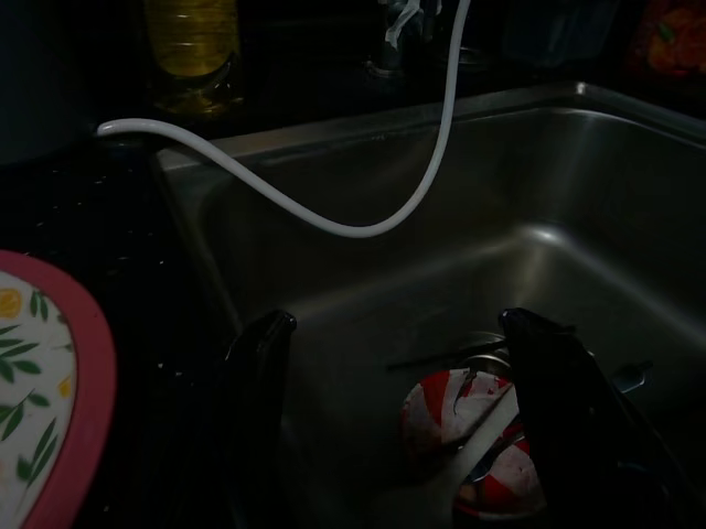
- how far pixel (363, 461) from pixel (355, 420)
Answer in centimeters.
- About 3.9 cm apart.
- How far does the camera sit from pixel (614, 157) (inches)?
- Approximately 20.2 in.
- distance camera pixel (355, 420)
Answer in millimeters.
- Close to 417 mm.
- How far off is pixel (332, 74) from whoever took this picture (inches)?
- 18.4 in or so.
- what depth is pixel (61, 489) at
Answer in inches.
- Estimated at 4.9 in.
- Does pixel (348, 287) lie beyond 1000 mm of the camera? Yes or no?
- no
